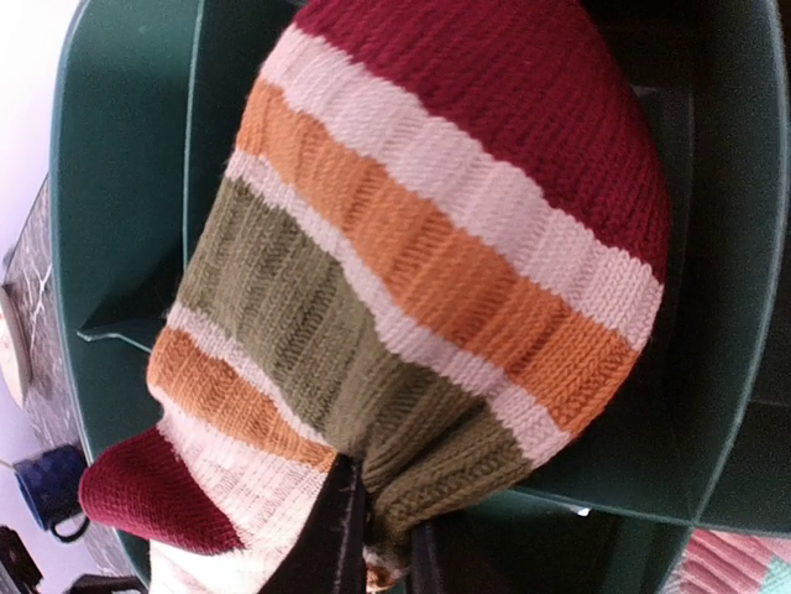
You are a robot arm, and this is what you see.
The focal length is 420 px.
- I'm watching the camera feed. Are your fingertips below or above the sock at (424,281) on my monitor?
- below
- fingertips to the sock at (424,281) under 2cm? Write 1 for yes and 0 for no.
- 0
